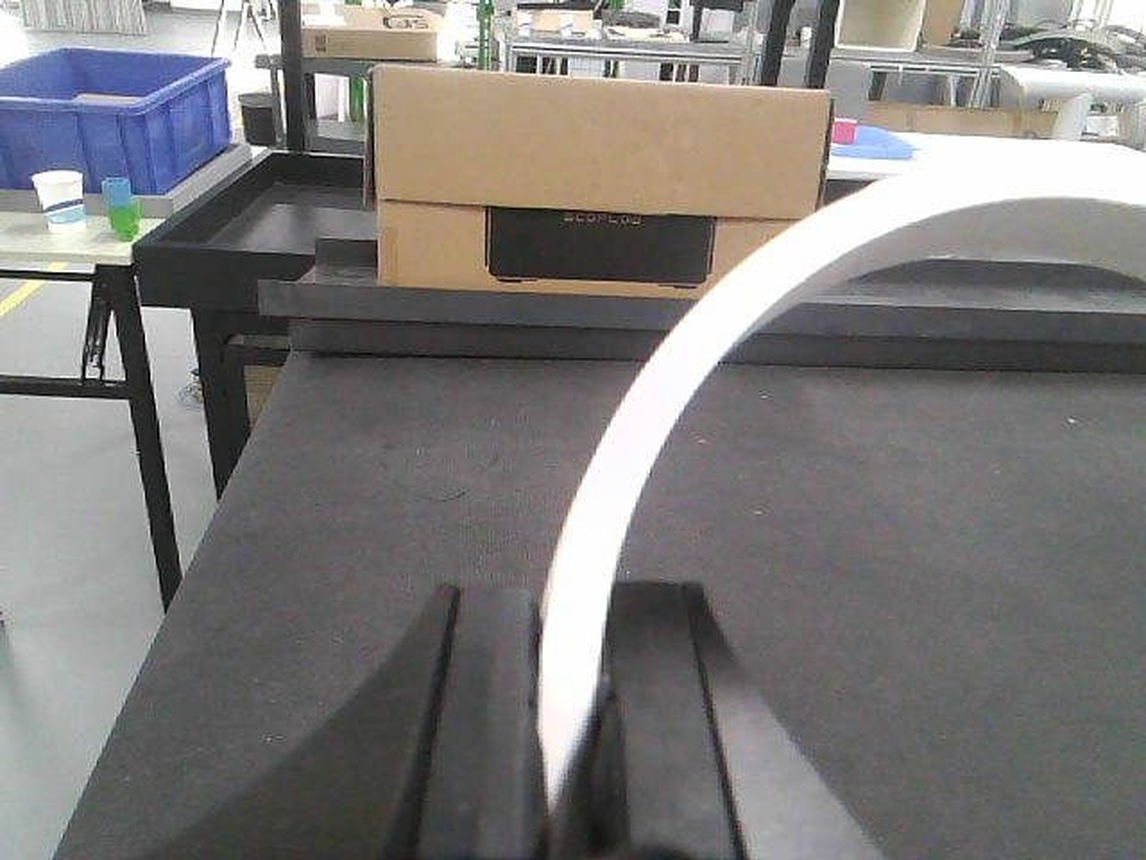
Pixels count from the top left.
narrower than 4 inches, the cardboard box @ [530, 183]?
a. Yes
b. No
b.
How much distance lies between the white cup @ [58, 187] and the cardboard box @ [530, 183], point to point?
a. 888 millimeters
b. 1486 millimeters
a.
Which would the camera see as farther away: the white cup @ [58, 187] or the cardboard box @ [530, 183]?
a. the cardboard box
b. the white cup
b.
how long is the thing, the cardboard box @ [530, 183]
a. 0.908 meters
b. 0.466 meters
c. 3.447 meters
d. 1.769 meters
b.
